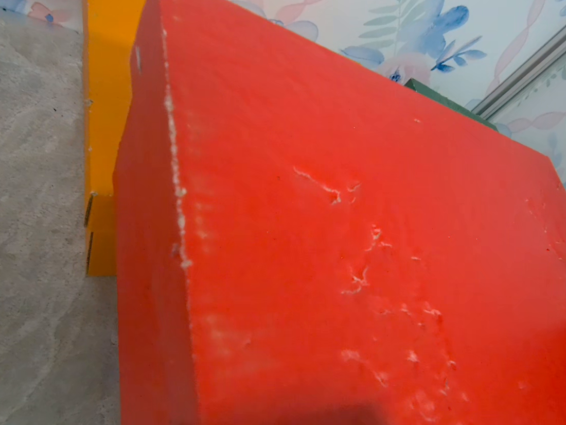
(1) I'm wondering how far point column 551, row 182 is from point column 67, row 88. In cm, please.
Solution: 47.7 centimeters
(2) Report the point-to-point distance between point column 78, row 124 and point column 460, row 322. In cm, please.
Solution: 38.6 centimeters
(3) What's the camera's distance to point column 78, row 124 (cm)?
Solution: 37.0 centimeters
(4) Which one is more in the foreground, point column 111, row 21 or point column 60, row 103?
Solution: Point column 111, row 21
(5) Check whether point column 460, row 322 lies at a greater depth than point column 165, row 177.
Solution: Yes
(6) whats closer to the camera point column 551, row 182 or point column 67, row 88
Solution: Point column 551, row 182
